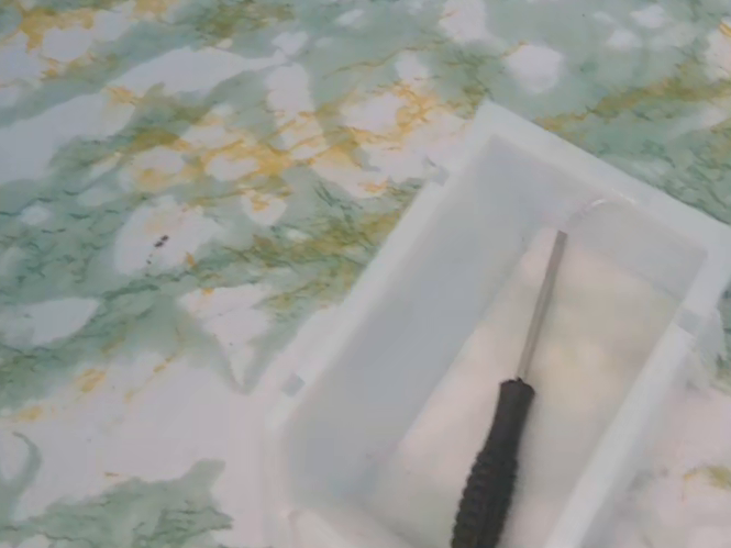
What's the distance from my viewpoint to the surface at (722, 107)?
That's 32.8 centimetres.
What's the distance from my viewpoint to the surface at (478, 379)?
That's 33.6 centimetres.
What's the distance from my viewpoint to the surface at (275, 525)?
That's 31.2 centimetres.
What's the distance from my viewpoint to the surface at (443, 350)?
That's 33.8 centimetres.
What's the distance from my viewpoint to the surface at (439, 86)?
That's 40.9 centimetres.
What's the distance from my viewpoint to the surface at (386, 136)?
That's 41.1 centimetres.
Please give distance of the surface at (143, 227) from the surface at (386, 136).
Best guess: 14.0 centimetres.
